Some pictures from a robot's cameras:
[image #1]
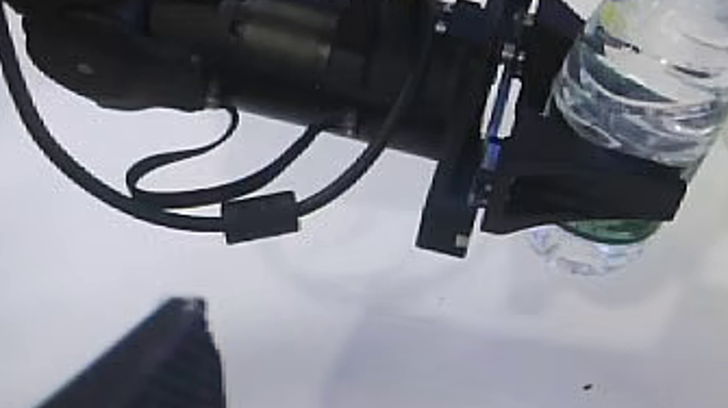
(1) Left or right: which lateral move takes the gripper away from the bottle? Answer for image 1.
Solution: left
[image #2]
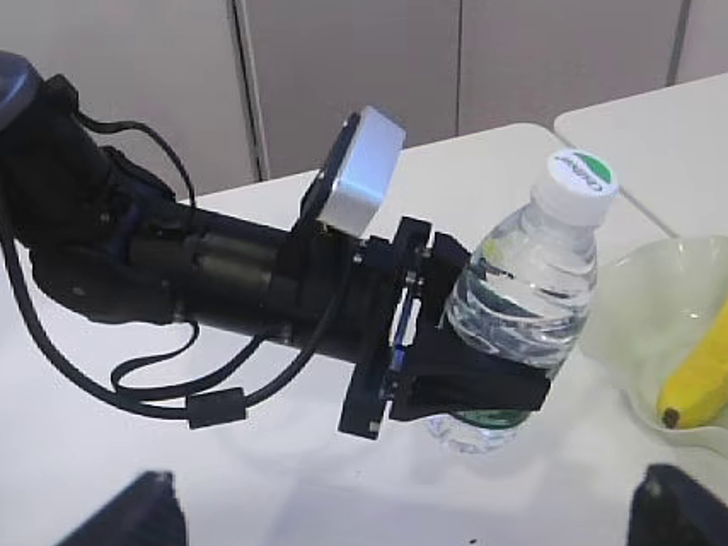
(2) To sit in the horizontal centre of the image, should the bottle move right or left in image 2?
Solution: left
